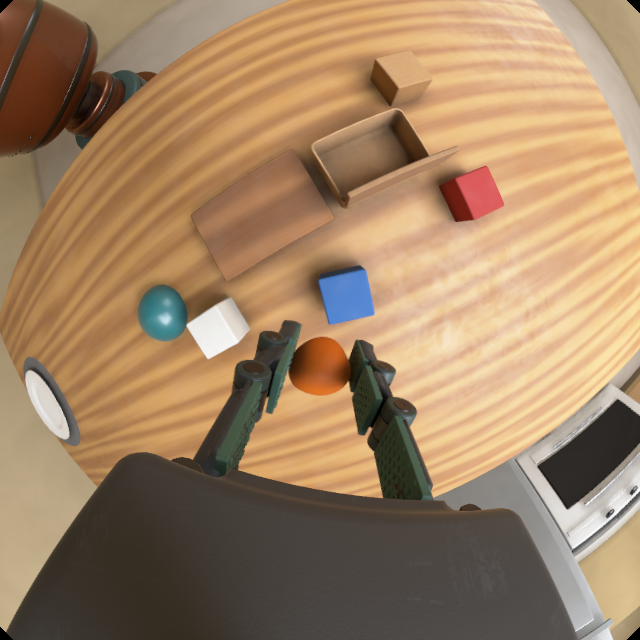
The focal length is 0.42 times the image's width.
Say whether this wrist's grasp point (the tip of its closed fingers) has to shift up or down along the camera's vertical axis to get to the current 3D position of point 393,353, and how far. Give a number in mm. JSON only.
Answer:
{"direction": "down", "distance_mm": 27}

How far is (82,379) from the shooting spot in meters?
0.470

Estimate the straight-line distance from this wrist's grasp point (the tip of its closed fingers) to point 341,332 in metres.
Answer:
0.233

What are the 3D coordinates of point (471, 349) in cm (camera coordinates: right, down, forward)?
(25.4, 4.9, 39.7)

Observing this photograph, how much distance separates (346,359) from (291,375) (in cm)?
3.6

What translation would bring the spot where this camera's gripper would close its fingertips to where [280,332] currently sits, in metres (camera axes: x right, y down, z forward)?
(-0.026, -0.018, -0.009)

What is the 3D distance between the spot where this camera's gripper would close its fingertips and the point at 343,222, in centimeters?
24.7

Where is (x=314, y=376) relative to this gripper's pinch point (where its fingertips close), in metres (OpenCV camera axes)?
(-0.006, 0.008, -0.015)

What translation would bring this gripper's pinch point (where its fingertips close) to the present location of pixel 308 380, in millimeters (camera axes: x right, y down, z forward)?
(-9, 11, -14)

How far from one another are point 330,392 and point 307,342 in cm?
3.5

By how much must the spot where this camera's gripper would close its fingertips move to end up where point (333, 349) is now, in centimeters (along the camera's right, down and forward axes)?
(0.6, -0.7, -0.6)

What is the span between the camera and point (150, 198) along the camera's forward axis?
0.350 metres

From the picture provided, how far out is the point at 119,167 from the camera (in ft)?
1.090

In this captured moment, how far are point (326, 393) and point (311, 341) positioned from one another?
0.035 meters

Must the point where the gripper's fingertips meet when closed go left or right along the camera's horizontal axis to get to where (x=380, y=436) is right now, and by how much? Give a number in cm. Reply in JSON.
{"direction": "right", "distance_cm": 2.5}

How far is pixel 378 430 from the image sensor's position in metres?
0.113

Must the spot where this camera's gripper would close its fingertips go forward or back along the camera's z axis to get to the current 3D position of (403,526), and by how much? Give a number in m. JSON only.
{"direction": "back", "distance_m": 0.132}

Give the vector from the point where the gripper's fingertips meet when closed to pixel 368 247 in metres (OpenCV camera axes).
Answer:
(0.066, -0.127, 0.193)

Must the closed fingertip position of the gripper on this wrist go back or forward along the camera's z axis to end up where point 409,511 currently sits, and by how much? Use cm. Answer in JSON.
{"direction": "back", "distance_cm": 12.4}

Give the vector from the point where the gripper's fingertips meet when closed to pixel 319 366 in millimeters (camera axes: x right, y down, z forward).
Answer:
(-3, 2, -14)
